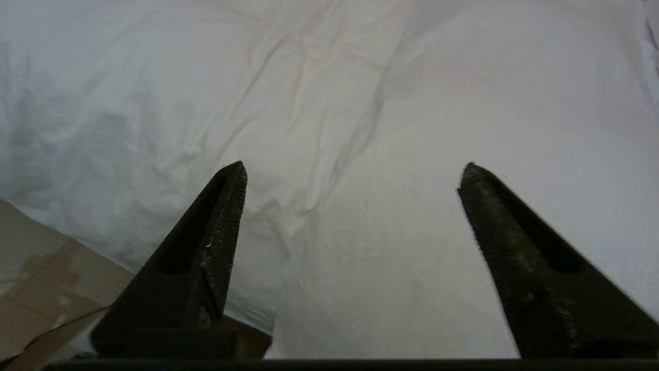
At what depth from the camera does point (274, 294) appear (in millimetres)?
528

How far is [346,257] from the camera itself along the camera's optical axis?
39.1cm

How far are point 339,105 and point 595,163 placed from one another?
32.8 cm

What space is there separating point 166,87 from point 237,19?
176mm

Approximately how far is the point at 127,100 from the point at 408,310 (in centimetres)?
47.7

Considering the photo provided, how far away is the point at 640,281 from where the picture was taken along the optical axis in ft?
1.192

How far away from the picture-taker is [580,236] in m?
0.372

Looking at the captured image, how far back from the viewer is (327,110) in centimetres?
46.4

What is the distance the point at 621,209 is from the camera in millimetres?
380

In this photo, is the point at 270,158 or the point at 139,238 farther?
the point at 139,238

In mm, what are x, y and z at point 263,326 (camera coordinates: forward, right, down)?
(589, -118, 242)

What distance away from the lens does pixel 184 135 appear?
0.459 metres

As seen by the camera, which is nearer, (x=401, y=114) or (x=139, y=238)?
(x=401, y=114)

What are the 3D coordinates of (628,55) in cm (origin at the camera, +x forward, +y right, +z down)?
(51.3, 46.6, -21.0)

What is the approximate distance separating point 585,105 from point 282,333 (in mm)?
542

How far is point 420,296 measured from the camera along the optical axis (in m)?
0.382

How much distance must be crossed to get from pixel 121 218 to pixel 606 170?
0.683 meters

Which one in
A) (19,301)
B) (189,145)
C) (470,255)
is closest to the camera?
(470,255)

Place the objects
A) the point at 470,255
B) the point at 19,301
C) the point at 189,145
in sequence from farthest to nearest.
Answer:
the point at 19,301 > the point at 189,145 > the point at 470,255

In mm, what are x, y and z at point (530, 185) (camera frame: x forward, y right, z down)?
(387, 234, -6)

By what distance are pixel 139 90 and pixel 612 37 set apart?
2.431 ft

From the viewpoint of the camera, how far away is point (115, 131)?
48.2 cm

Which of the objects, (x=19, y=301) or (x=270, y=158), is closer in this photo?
(x=270, y=158)
